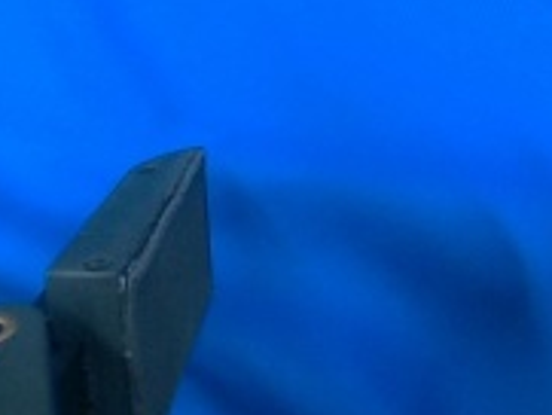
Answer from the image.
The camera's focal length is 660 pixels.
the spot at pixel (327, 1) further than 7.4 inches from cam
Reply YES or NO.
NO

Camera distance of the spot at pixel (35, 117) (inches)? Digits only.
5.6

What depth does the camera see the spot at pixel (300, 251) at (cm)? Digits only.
13.8

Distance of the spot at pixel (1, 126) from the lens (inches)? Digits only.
5.6

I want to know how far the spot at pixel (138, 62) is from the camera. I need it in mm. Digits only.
143

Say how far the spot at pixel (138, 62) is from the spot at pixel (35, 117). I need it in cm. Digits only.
2.4

